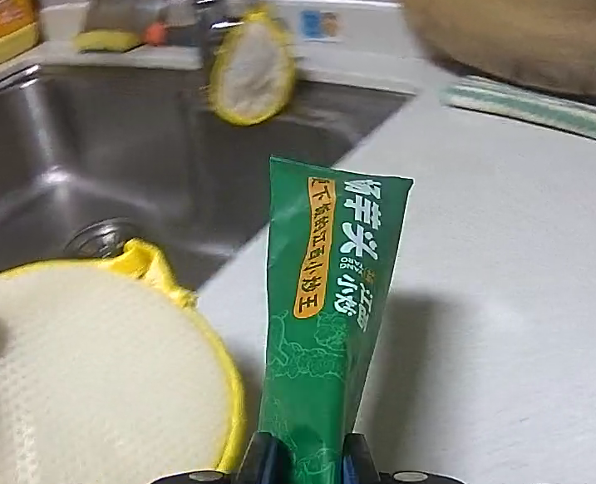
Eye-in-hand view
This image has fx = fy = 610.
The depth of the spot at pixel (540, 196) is 40 cm.
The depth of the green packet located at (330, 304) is 15 cm.
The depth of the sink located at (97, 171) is 89 cm.
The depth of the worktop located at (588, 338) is 29 cm.
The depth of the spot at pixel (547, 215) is 38 cm.
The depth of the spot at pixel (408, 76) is 61 cm.
